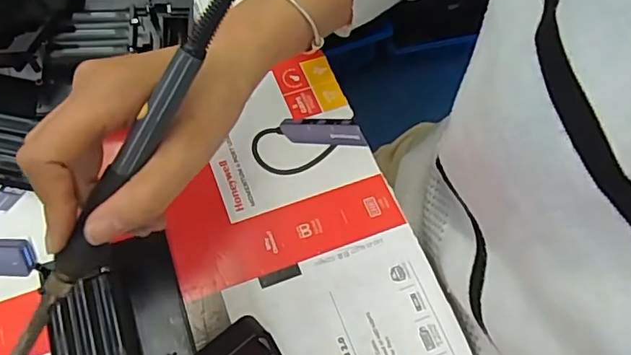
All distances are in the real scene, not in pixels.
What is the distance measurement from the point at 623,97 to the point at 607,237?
5.1cm

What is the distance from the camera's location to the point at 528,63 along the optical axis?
23.6 centimetres

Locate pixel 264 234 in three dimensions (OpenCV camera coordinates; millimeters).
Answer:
(-33, 36, 339)

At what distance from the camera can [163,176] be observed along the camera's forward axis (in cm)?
23.3

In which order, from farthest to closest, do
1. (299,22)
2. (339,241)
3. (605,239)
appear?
(339,241) > (299,22) > (605,239)

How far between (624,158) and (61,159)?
0.212 m

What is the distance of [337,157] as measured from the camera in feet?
1.204

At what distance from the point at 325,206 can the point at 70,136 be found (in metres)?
0.182

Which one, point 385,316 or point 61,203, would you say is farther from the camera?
point 385,316

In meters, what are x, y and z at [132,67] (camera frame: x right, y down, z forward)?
(-0.083, -0.050, 0.228)

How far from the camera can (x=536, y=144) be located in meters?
0.230

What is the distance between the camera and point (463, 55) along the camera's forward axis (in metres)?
1.297

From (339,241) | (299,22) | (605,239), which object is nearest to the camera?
(605,239)

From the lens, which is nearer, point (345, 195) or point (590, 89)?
point (590, 89)

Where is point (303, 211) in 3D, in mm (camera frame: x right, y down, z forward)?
(-9, 21, 349)

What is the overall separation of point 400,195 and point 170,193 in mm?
248

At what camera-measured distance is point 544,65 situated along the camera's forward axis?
0.227 m

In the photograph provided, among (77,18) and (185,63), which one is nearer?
(185,63)

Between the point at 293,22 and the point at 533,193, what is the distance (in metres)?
0.156

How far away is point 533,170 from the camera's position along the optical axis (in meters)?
0.235

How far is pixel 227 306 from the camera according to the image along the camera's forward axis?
0.319 metres

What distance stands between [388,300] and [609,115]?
17.3 centimetres

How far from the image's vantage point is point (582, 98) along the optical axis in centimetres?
21.4
